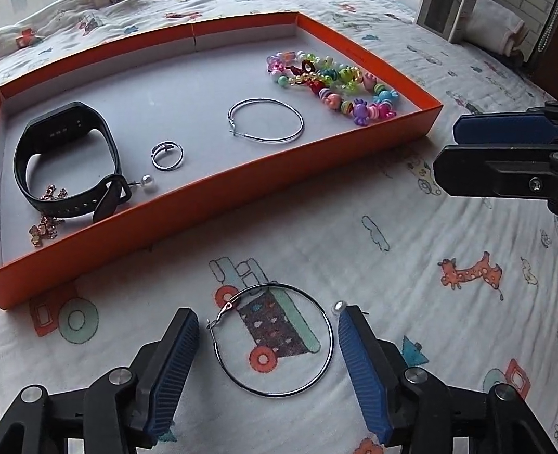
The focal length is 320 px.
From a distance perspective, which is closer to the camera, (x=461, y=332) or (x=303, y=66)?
(x=461, y=332)

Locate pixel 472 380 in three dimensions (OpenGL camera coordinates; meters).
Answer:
(0.092, -0.072, -0.118)

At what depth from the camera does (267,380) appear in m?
0.114

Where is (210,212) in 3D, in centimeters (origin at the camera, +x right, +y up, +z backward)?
(-3.2, 0.7, -14.8)

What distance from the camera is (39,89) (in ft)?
0.627

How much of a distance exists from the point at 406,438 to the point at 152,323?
10.4 centimetres

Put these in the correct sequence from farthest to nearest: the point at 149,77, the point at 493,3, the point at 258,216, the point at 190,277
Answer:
the point at 493,3, the point at 149,77, the point at 258,216, the point at 190,277

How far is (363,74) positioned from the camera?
243 millimetres

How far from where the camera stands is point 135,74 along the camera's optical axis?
0.225m

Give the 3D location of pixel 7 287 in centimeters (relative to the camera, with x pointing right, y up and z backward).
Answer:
(-11.7, -2.6, -9.9)

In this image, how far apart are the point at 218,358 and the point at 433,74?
13.71 inches

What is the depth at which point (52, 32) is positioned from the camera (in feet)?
0.895

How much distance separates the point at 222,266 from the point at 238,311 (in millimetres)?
22

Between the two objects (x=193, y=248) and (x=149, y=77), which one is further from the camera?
(x=149, y=77)

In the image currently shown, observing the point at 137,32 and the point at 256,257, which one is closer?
the point at 256,257

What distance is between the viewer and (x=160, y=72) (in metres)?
0.229

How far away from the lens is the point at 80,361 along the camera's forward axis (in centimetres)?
10.6

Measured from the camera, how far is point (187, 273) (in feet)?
0.448

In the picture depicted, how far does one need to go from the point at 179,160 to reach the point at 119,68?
0.139m

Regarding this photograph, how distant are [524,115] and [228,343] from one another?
0.570 ft

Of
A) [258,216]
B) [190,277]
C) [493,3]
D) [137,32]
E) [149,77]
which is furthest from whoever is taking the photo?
[493,3]

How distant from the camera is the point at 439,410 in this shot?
62 mm

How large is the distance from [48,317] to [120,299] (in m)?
0.038
